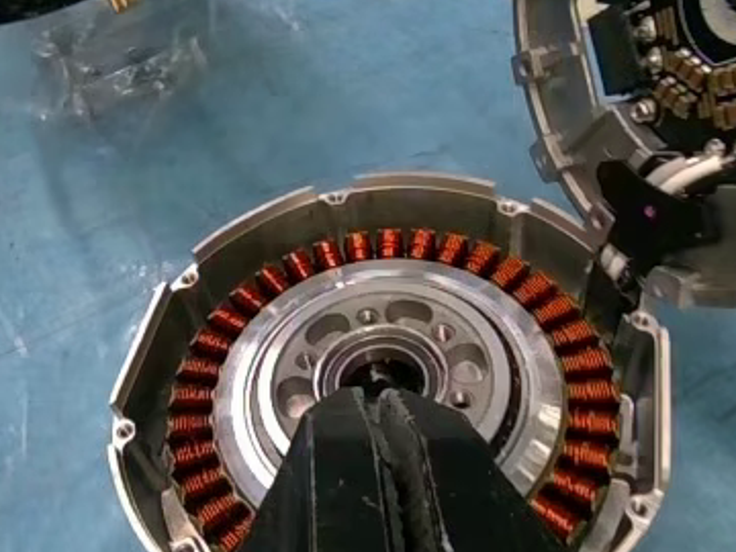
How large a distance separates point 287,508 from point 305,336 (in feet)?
0.236

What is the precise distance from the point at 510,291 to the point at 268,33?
0.505ft

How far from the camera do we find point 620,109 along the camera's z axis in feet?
0.449

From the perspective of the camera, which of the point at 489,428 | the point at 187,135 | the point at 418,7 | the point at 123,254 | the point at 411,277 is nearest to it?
the point at 489,428

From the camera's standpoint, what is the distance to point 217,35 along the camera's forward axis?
270 mm

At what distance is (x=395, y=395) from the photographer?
90 millimetres

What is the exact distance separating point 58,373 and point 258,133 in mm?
90

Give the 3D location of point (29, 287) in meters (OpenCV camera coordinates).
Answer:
(-0.088, 0.003, 0.202)

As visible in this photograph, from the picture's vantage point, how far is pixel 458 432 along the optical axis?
82 mm

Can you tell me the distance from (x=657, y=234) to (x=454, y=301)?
34mm

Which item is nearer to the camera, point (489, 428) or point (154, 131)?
point (489, 428)

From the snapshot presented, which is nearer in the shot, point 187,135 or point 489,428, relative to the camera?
point 489,428

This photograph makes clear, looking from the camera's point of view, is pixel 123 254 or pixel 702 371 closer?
pixel 702 371

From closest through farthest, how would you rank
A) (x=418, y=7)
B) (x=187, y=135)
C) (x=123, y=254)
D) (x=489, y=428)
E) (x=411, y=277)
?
(x=489, y=428)
(x=411, y=277)
(x=123, y=254)
(x=187, y=135)
(x=418, y=7)

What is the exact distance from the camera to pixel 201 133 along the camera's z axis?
0.774 ft

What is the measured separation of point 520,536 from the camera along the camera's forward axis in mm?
70

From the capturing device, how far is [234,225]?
0.500ft

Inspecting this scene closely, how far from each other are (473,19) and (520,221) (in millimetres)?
123

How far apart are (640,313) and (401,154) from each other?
9.7 centimetres

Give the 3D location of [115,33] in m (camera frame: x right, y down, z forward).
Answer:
(-0.087, -0.084, 0.277)

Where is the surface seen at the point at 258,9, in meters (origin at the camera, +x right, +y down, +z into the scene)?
(-0.037, -0.090, 0.277)

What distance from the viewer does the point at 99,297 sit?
196mm

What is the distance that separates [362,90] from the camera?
0.239 m
